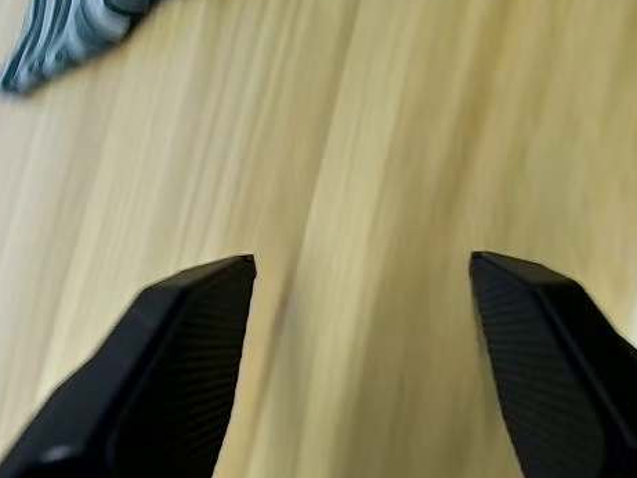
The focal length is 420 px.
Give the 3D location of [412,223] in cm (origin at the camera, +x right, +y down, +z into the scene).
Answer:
(2.7, -0.5, 11.9)

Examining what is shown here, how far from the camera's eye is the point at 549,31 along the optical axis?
0.362 feet

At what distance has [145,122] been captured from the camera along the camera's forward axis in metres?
0.198

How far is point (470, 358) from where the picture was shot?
10.2cm

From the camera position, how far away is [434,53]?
0.414ft

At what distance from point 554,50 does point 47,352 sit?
9.42 inches

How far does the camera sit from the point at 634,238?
3.63 inches

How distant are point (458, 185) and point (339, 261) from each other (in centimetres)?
4.1

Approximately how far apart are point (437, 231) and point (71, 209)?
19.3 centimetres

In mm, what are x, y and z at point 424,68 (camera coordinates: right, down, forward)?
(32, -51, 127)

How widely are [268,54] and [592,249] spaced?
0.422 feet

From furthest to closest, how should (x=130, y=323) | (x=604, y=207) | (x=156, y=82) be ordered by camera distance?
(x=156, y=82), (x=604, y=207), (x=130, y=323)

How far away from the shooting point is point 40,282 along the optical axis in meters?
0.221

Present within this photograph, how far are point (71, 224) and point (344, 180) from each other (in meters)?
0.159

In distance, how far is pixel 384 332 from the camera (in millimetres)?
115

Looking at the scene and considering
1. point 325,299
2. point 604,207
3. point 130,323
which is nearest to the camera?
point 130,323

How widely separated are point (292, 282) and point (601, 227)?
0.282 ft

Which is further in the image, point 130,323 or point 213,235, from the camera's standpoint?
point 213,235

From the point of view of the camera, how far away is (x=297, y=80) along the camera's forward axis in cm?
15.3

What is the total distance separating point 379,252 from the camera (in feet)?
0.400

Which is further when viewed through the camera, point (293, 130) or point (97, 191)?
point (97, 191)

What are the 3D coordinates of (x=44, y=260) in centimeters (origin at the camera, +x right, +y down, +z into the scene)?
(-14.4, 1.1, 22.4)
